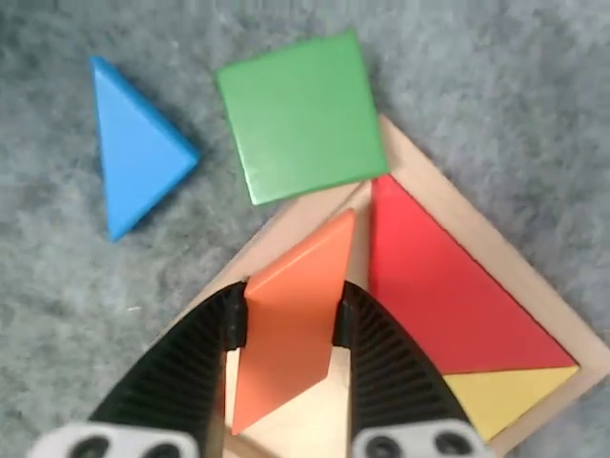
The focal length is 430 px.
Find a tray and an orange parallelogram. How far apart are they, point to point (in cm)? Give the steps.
Tray: at (477, 239), depth ≈ 12.8 cm
Orange parallelogram: at (303, 258), depth ≈ 11.2 cm
Gap in the image plane ≈ 5.1 cm
Depth gap = 12.8 - 11.2 = 1.6 cm
Distance = √(gap in the image plane² + depth gap²) = √(5.1² + 1.6²) = 5.3 cm
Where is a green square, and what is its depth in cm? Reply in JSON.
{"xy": [299, 115], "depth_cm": 10.8}
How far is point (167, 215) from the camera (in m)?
0.13
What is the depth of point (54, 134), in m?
0.12
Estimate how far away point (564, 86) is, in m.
0.12
